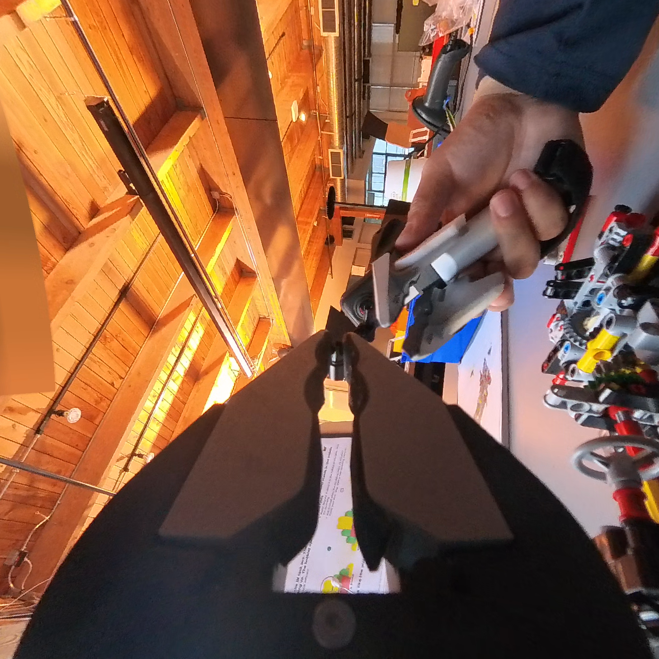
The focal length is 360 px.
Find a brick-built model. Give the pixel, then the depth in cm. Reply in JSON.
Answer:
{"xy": [608, 335], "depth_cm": 15.5}

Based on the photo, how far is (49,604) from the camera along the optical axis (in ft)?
0.170

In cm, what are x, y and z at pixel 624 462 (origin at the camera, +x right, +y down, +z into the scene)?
(8.3, 3.8, 9.6)

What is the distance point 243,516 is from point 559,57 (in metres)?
0.271

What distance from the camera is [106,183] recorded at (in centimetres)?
343.3

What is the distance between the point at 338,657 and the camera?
0.042m

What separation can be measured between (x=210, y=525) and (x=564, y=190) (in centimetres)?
24.5

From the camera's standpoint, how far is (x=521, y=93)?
0.777 ft

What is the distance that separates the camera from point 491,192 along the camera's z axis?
0.809 ft

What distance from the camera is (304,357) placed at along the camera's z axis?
11.3 centimetres

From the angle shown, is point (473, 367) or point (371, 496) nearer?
point (371, 496)

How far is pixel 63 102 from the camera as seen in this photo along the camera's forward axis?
9.710 feet

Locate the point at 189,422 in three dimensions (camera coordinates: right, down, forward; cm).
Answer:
(-188.7, 131.1, 484.0)

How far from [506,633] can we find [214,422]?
0.070 m

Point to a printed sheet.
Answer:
[483,382]

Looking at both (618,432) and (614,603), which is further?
(618,432)

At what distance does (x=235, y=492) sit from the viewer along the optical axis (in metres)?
0.070

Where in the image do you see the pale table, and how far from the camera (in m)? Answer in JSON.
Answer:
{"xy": [561, 429], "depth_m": 0.228}

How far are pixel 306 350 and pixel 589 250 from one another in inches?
8.93

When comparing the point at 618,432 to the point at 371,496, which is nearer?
the point at 371,496
